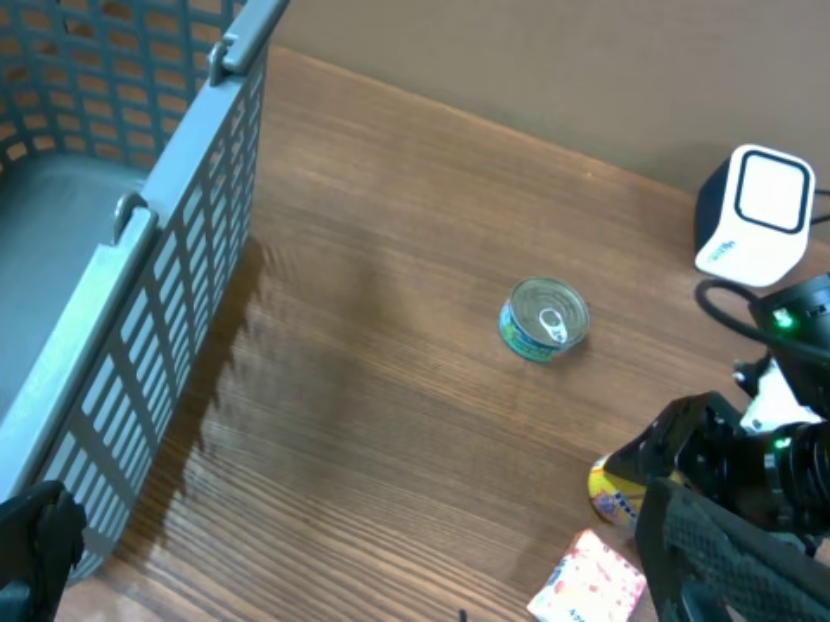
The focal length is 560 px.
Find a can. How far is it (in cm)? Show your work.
Position in the image: (543, 313)
Edges: (520, 355), (566, 286)
Size in pixels = sqrt((566 - 520)^2 + (355 - 286)^2) = 83 px
Actual size: about 8.0 cm
Distance = focal length * actual size / size in pixels = 560 * 8.0 / 83 = 54.0 cm
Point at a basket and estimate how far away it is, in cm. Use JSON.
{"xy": [25, 227], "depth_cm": 49.0}
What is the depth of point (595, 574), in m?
0.394
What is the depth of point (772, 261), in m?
0.566
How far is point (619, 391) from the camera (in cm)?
51.3
